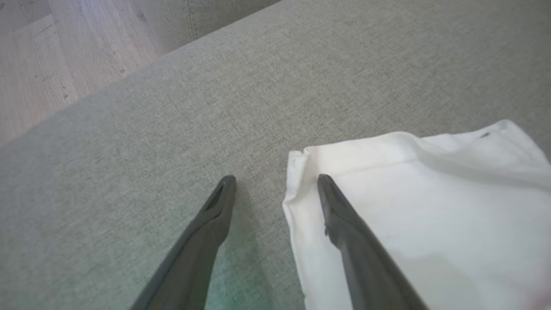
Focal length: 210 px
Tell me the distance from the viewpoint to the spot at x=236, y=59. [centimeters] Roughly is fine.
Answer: 14 cm.
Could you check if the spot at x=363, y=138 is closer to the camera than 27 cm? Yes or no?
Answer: Yes.
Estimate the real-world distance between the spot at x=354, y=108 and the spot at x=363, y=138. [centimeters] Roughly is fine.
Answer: 2 cm.
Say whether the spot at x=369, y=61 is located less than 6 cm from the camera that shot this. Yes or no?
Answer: No.
